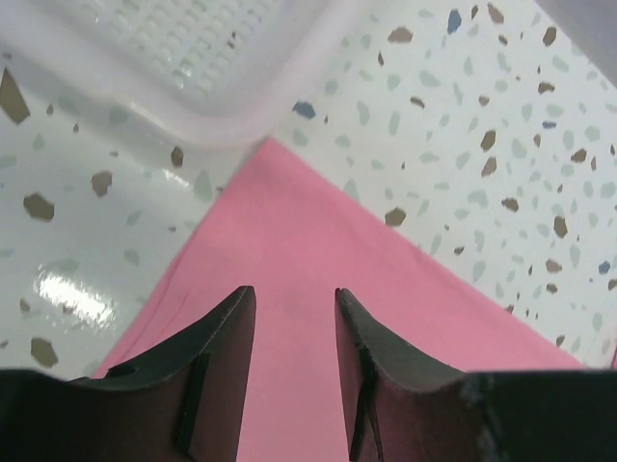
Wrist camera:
Q: How far forward of the tool tip is the pink cloth at (x=283, y=233), along the tool axis?
(A) 1.0 cm (B) 4.8 cm (C) 2.2 cm (D) 10.4 cm
A: (D) 10.4 cm
Q: how much left or right till im lined up with the pink cloth at (x=283, y=233)
A: 1.4 cm left
